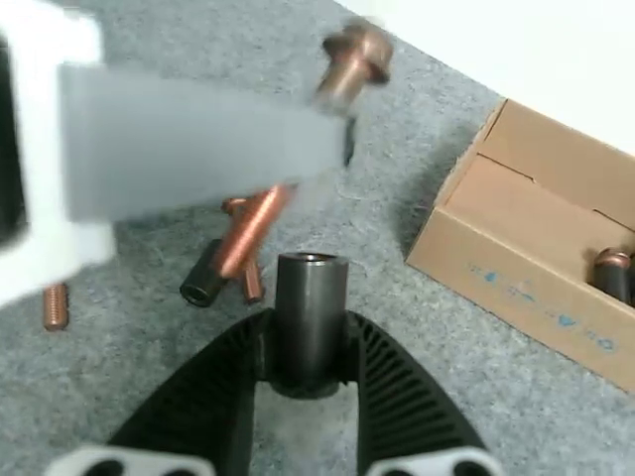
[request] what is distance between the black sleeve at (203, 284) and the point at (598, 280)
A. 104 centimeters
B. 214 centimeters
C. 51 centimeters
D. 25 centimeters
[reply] D
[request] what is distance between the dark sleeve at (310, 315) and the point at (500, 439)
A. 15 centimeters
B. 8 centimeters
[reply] A
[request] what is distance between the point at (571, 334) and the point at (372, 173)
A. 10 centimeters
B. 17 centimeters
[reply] B
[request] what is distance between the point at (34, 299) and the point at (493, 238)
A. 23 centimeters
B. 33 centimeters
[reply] A
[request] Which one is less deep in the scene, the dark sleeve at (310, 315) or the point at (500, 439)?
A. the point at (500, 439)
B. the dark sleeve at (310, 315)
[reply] B
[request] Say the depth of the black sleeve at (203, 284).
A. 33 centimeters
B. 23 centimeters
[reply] B
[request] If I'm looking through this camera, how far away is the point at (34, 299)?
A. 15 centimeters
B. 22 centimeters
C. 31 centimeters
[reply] B
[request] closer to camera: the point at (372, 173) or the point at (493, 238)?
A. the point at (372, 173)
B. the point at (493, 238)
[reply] B
